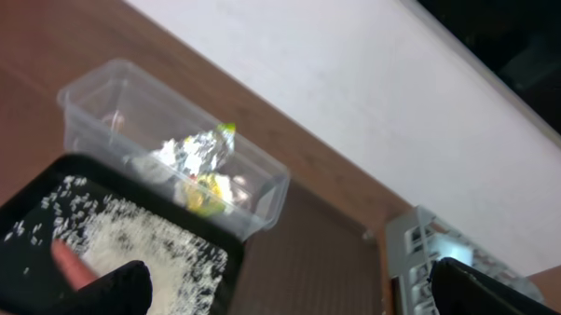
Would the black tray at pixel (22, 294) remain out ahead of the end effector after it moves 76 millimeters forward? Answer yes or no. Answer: yes
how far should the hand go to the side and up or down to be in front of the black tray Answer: 275 millimeters to the left, then 181 millimeters down
